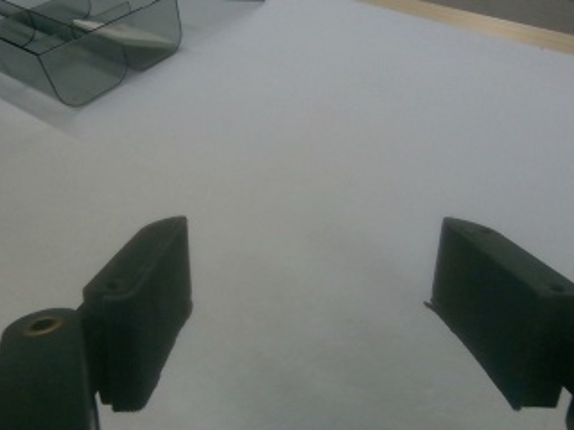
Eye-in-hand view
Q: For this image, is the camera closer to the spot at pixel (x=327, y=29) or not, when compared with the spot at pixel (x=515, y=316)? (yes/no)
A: no
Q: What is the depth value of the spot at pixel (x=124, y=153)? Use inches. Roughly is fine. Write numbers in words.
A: nine inches
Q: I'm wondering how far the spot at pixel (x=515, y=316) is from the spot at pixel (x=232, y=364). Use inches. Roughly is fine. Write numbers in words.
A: five inches
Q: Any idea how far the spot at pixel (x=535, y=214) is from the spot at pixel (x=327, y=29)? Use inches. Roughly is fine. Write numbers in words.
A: nine inches
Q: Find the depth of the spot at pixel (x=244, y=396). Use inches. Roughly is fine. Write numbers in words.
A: six inches
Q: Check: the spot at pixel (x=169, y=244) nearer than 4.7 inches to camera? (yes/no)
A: yes
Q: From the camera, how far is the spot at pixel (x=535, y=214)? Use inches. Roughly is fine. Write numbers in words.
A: eight inches
